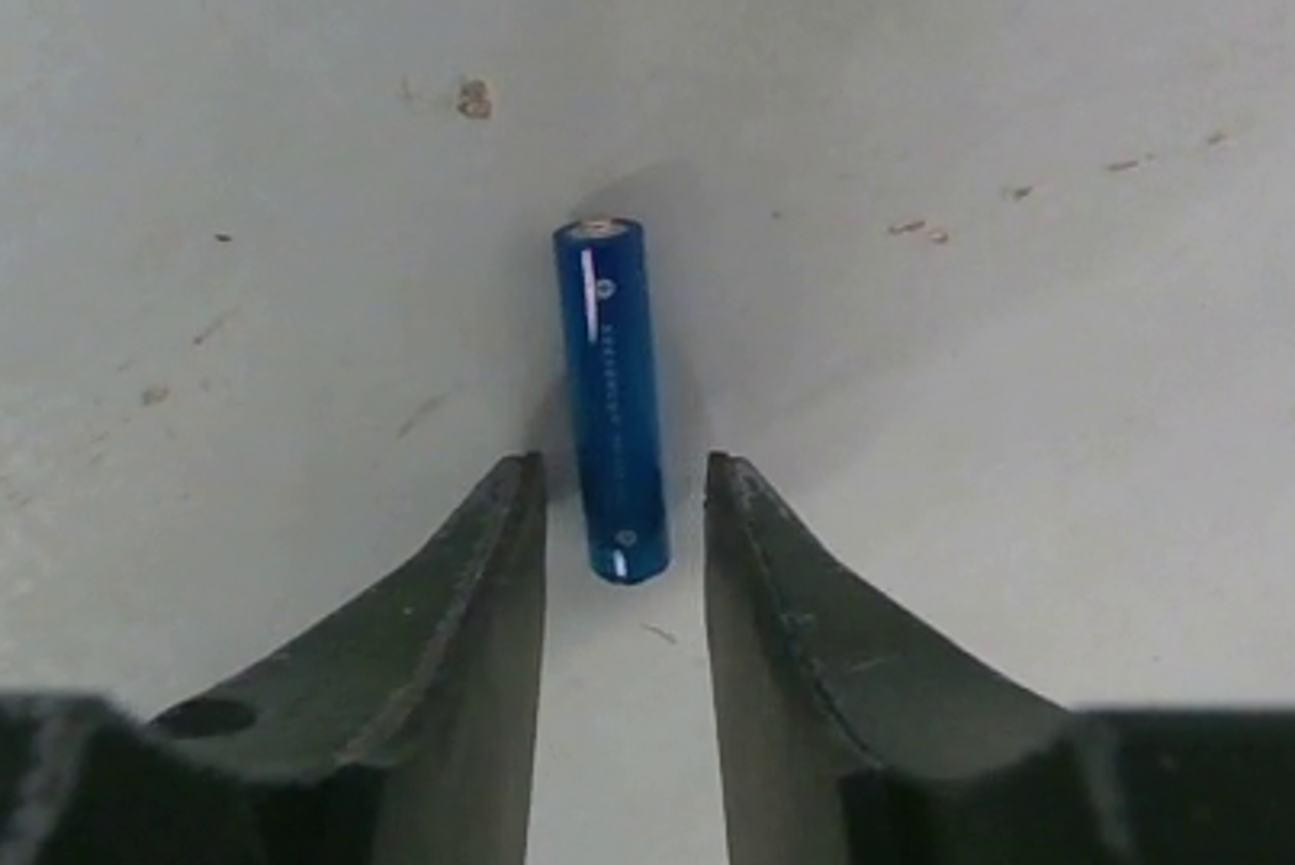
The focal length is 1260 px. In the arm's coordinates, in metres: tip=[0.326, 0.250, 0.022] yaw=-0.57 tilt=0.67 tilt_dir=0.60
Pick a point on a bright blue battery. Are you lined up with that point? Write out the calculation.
Bright blue battery: at (599, 255)
Going straight down, the gripper lands at: (620, 477)
Error right in the picture ≈ -0.003 m
Error up in the picture ≈ 0.028 m
Picture right, in the arm's axes = (cos(yaw), sin(yaw)) = (cos(-0.57), sin(-0.57)) = (0.842, -0.540)
Picture up, in the arm's axes = (-sin(yaw), cos(yaw)) = (0.540, 0.842)
Move = error right × picture right + error up × picture up = -0.003 × (0.842, -0.540) + 0.028 × (0.540, 0.842) = (0.013, 0.025) m
Target = tip + move = (0.326, 0.250) + (0.013, 0.025) = (0.339, 0.275) m
Length of the move = √(0.013² + 0.025²) = 0.028 m
Lined up (within 0.02 m)? 0.028 ≥ 0.02, so no
